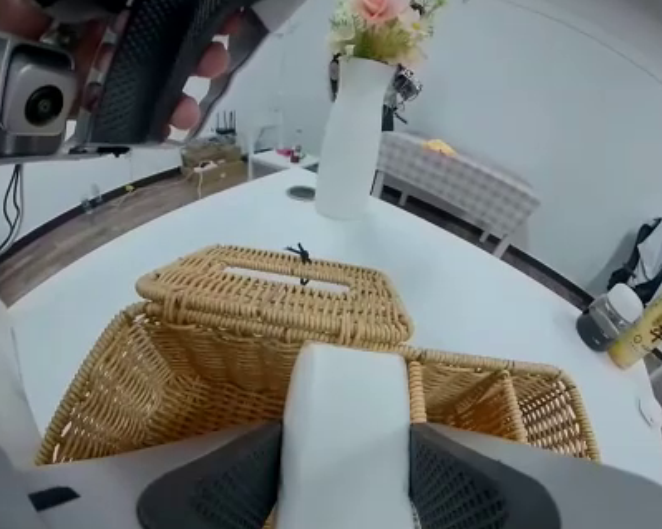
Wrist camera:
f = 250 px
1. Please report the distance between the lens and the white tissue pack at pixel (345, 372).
9.8 centimeters.
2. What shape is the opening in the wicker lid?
A long, narrow slot
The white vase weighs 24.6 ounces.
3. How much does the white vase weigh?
The white vase weighs 24.6 ounces.
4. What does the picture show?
A gripper holds a white object over a wicker basket on a white table, with a vase of flowers behind it and another gripper at the upper left.
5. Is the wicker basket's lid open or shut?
The lid is open.
